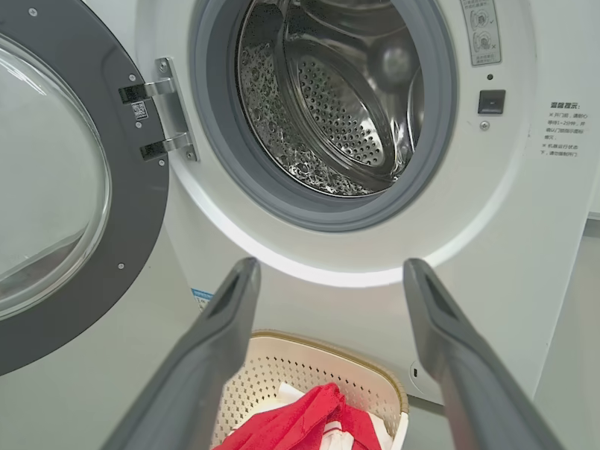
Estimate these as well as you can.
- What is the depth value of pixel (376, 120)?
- 740 millimetres
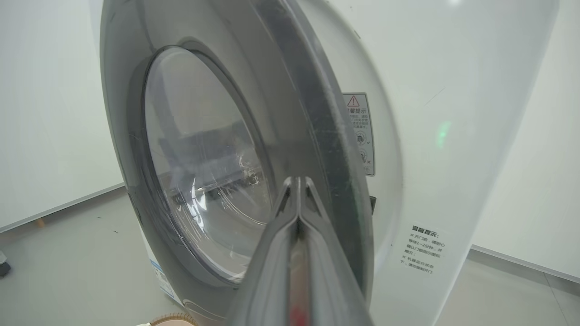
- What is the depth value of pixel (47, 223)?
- 918 millimetres
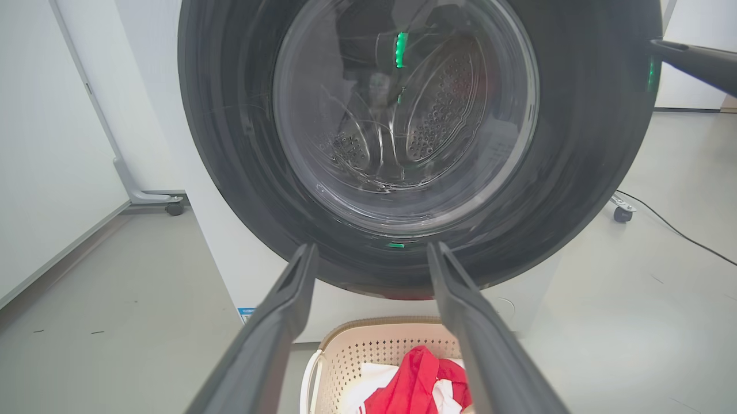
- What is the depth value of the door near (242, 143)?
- 323 millimetres
